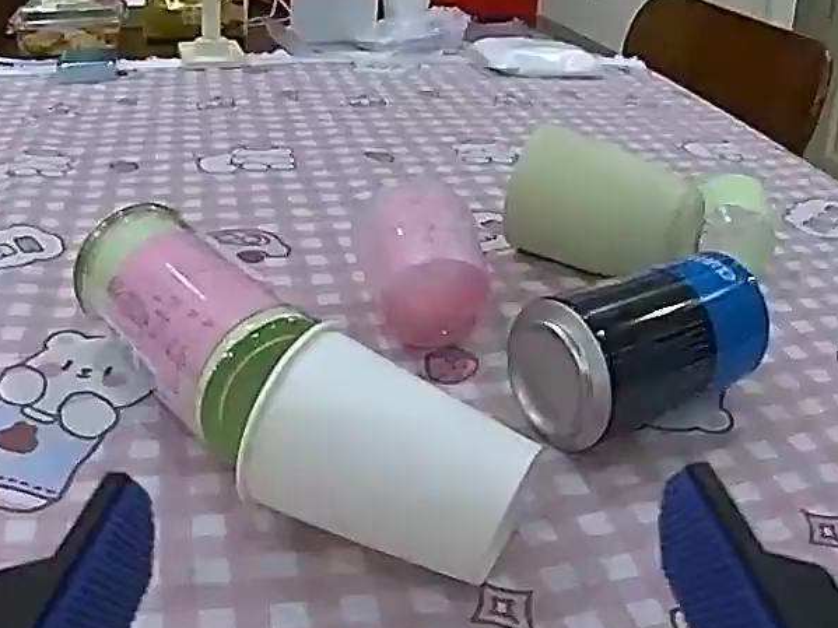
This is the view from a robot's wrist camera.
Would the pink-and-green can @ column 193, row 320 be left of centre in a horizontally flipped copy of this image?
No.

Loading items starting from the right side of the image, is the blue-black can @ column 641, row 348 loaded after or before the pink-and-green can @ column 193, row 320?
Before.

If the robot was trying to centre the blue-black can @ column 641, row 348, did its aim overshoot to the right?
No.

